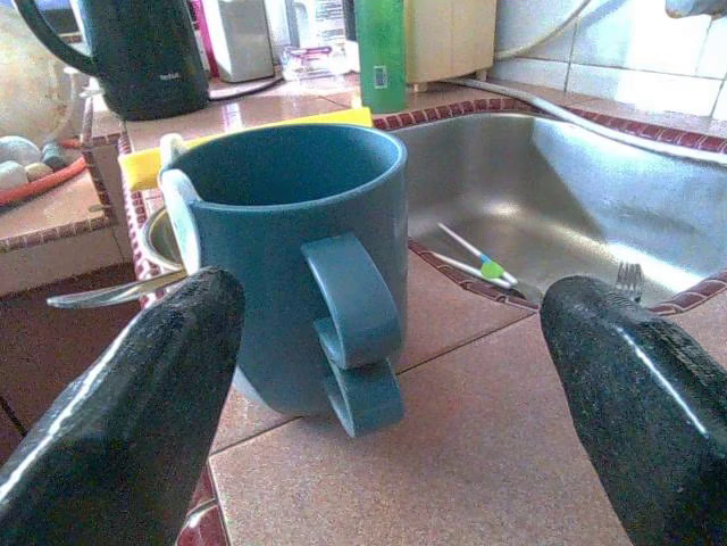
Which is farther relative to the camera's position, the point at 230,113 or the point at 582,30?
the point at 230,113

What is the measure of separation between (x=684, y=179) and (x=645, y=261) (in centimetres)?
9.2

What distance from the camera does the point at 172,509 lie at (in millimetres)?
68

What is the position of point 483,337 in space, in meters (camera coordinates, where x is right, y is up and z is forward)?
(0.056, -0.032, 0.207)

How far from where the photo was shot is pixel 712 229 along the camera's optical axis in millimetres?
400

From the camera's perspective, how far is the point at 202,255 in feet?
0.429

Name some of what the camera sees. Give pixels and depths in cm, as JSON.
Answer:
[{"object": "double-loop handle", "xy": [361, 298], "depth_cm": 11.2}]

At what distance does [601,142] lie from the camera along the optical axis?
0.476m

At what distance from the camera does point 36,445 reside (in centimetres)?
5.4

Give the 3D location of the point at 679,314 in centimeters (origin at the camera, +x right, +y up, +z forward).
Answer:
(14.8, -2.2, 20.9)

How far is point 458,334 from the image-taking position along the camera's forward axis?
0.688ft

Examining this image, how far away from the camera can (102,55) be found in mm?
621

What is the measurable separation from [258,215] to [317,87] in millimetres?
720

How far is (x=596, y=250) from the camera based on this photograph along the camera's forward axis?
512mm

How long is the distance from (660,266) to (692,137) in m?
0.125

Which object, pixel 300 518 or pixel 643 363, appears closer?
pixel 643 363

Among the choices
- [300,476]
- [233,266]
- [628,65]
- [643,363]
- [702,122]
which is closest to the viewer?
[643,363]

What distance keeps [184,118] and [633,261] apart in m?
0.608
